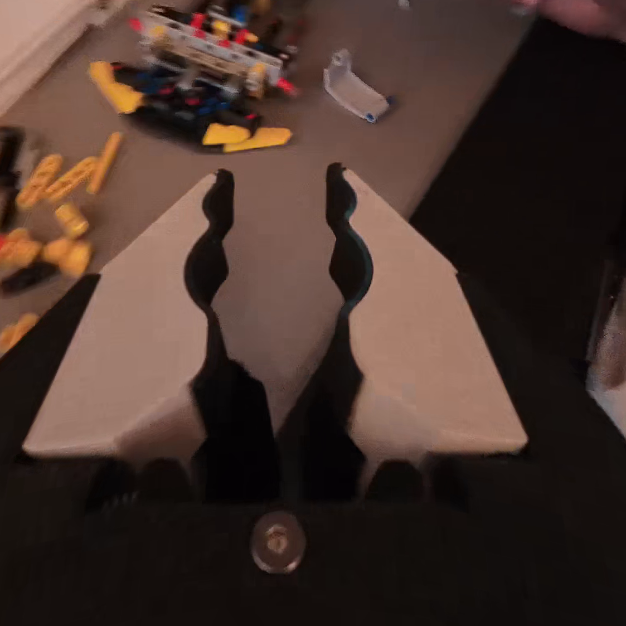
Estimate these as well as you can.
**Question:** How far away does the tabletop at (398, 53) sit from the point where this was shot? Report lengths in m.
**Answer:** The camera is 0.290 metres from the tabletop at (398, 53).

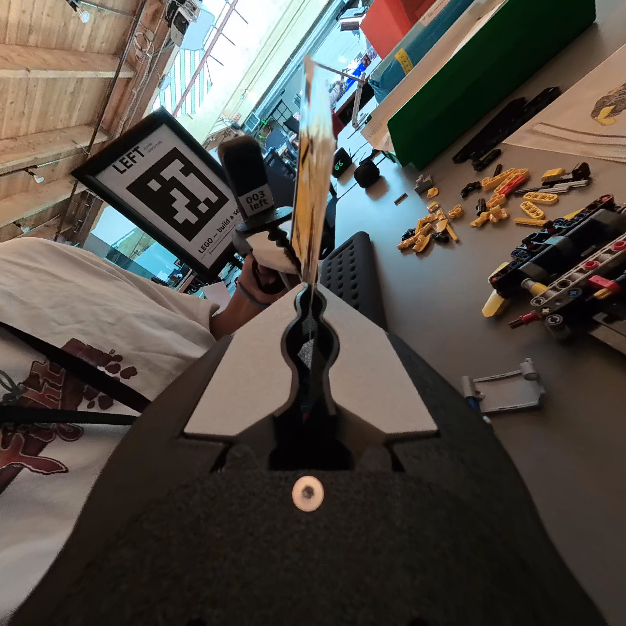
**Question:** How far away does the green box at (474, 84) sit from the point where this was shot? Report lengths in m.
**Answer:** The camera is 0.386 metres from the green box at (474, 84).

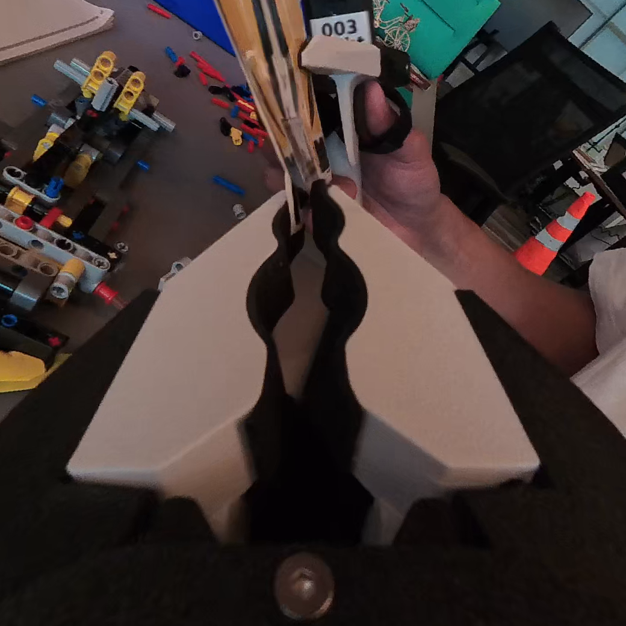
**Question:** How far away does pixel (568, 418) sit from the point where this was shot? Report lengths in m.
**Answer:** The camera is 0.075 metres from pixel (568, 418).

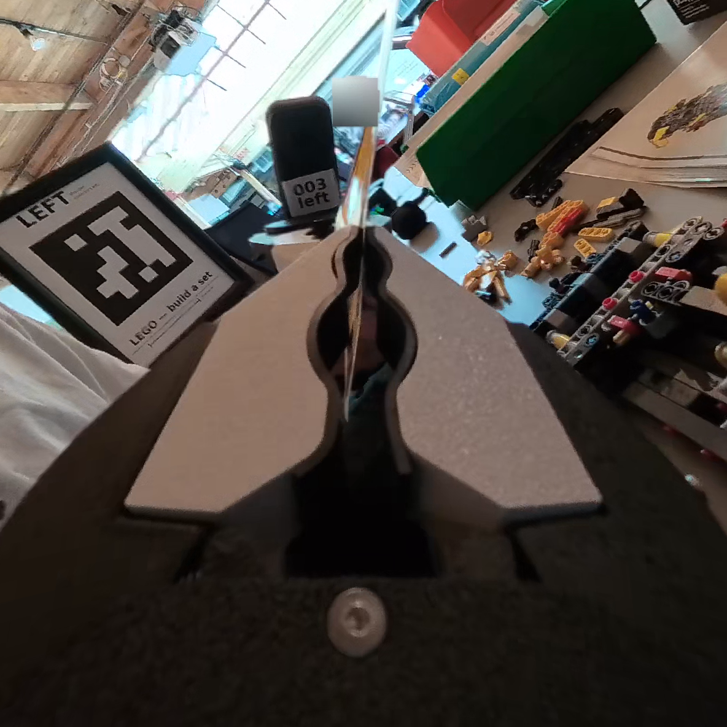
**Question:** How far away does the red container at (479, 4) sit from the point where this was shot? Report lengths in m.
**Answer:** The camera is 1.178 metres from the red container at (479, 4).

